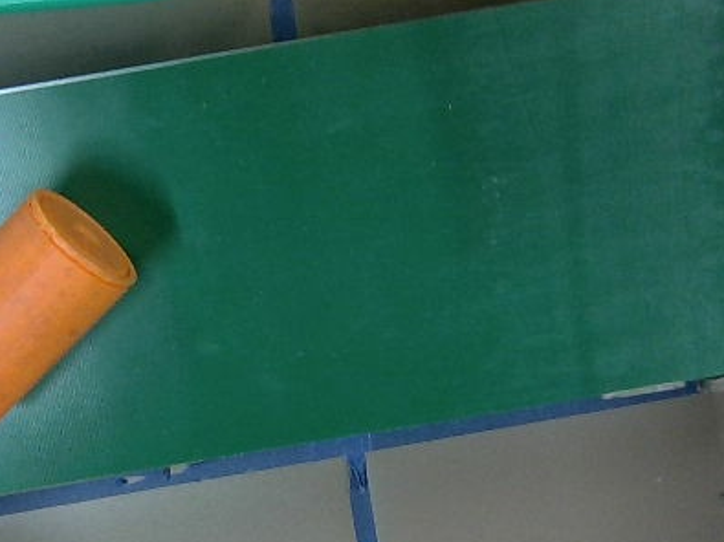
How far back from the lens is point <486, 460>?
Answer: Roughly 40.9 cm from the viewpoint.
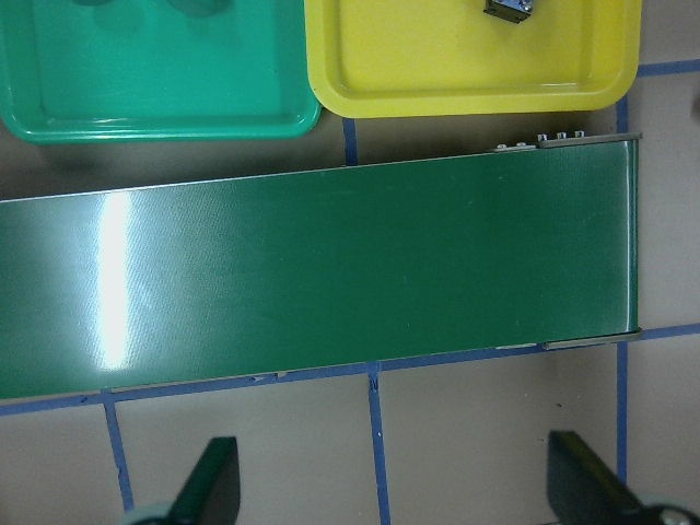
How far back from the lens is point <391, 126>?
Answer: Roughly 43.2 cm from the viewpoint.
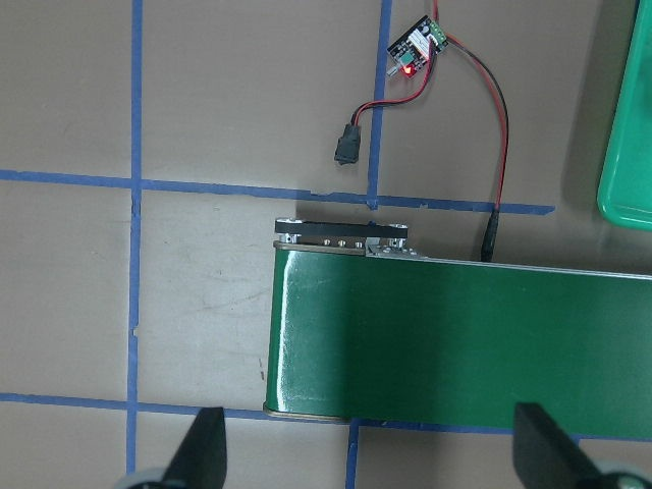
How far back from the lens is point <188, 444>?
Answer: Roughly 12.3 cm from the viewpoint.
